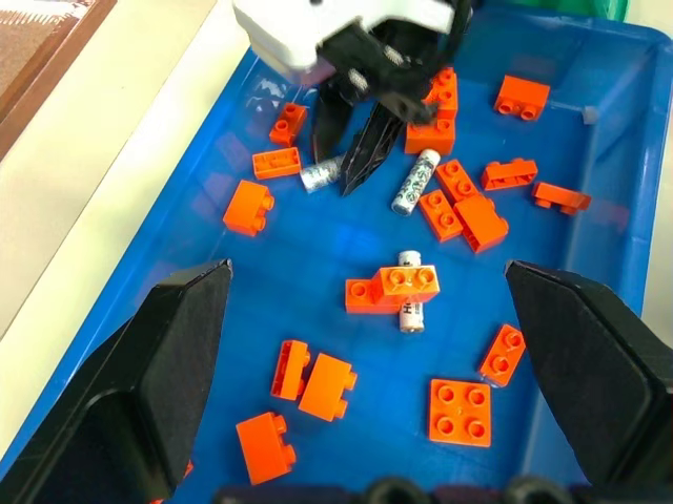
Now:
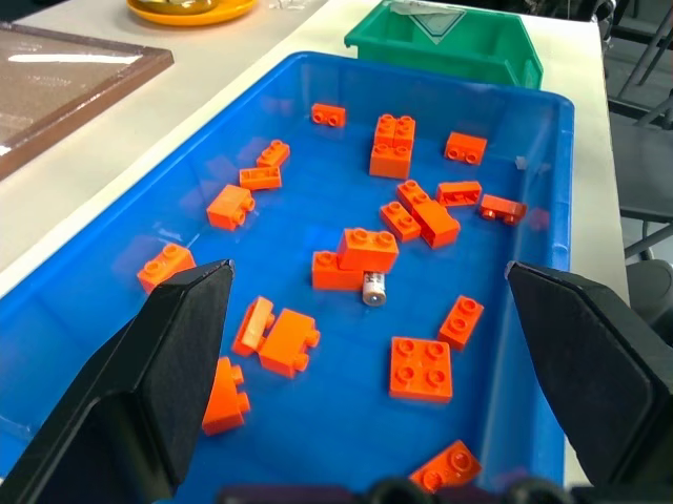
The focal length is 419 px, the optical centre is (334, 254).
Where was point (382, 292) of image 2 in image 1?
[420, 324]
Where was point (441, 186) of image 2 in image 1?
[488, 168]
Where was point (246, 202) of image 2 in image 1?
[265, 202]
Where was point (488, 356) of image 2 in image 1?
[530, 396]
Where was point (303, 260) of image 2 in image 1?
[334, 280]
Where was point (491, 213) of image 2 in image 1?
[546, 204]
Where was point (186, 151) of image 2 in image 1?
[188, 172]
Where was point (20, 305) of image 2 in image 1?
hidden
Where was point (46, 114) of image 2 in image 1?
[15, 76]
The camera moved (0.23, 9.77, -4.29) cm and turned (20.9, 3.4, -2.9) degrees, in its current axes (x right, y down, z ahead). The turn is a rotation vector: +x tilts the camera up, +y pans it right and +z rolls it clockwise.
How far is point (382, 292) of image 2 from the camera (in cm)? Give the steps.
Match in image 1: (420, 324)
Lens distortion: small
Without the rotation = (420, 324) rotated by (-20.9, -3.4, 2.9) degrees = (396, 502)
Parallax in y = 502 − 292 = 210 px
Pixels from centre = 502 − 254 = 248 px
Depth = (focal length × move down − pixels from centre × move ahead) ÷ parallax = (419 × 9.77 − 248 × (-4.29)) ÷ 210 = (4093.63 − (-1063.92)) ÷ 210 = 5157.55 ÷ 210 = 24.6 cm
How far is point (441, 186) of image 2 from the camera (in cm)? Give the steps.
Match in image 1: (488, 168)
Lens distortion: small
Without the rotation = (488, 168) rotated by (-20.9, -3.4, 2.9) degrees = (460, 330)
Parallax in y = 330 − 186 = 144 px
Pixels from centre = 330 − 254 = 76 px
Depth = (focal length × move down − pixels from centre × move ahead) ÷ parallax = (419 × 9.77 − 76 × (-4.29)) ÷ 144 = (4093.63 − (-326.04)) ÷ 144 = 4419.67 ÷ 144 = 30.7 cm
